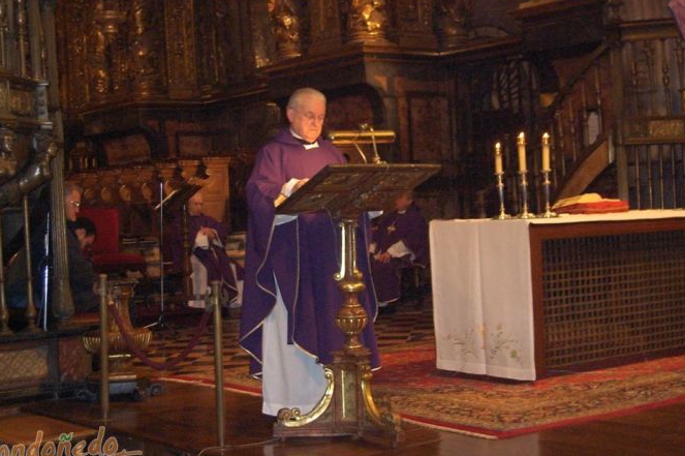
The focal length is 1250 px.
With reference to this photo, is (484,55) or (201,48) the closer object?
(484,55)

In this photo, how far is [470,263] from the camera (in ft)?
27.2

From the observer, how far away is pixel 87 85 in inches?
820

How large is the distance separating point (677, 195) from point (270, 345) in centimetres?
668

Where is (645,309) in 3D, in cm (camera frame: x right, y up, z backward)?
(215, -58, -890)

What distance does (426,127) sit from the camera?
15.0m

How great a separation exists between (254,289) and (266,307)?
12 cm

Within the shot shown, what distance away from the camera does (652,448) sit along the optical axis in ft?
18.8

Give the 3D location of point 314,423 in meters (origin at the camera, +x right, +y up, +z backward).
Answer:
(-0.14, -0.98, -6.26)

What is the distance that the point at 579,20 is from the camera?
13.2 metres

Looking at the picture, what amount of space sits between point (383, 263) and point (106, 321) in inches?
252

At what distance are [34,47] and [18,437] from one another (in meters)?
2.88

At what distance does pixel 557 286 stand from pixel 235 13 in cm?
1105

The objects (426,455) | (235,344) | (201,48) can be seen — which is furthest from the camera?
(201,48)

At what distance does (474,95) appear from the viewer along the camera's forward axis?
15.4 meters

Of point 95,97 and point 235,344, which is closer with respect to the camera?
point 235,344

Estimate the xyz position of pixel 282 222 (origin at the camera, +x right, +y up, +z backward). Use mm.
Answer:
(-319, 28, -6667)

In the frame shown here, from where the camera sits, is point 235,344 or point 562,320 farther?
point 235,344

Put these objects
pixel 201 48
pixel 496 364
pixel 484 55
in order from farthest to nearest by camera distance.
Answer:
pixel 201 48 → pixel 484 55 → pixel 496 364

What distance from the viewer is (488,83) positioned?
50.5ft

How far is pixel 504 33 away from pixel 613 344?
9386mm

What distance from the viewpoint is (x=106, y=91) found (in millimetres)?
20328

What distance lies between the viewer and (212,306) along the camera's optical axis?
20.1ft
